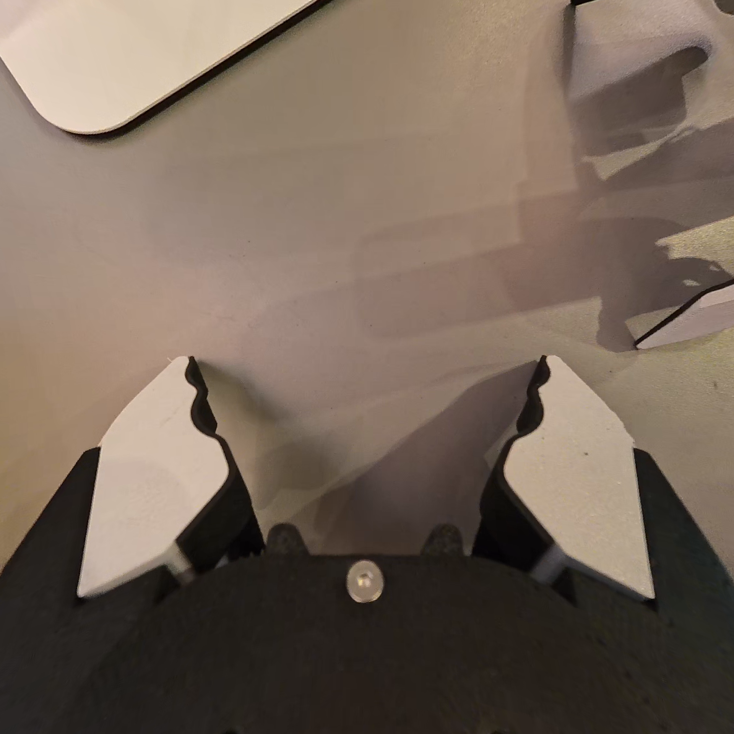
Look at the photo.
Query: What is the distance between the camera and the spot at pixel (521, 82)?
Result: 142 millimeters.
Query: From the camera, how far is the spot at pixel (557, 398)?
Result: 92 millimeters.
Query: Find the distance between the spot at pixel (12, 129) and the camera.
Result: 140 millimeters.
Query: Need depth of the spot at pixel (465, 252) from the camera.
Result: 136 millimeters.
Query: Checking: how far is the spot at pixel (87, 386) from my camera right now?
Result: 132 millimeters.
